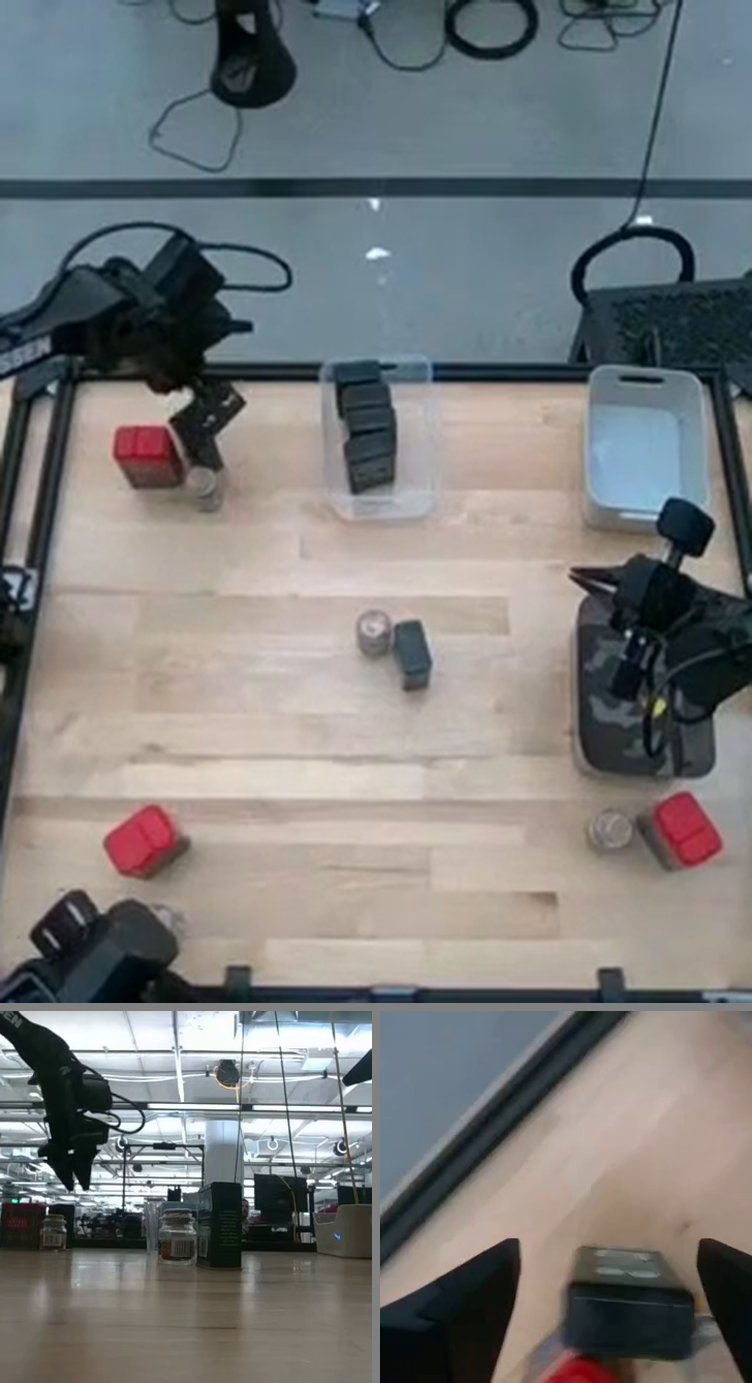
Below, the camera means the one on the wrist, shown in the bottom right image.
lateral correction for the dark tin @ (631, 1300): right
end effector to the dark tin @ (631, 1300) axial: 17 millimeters
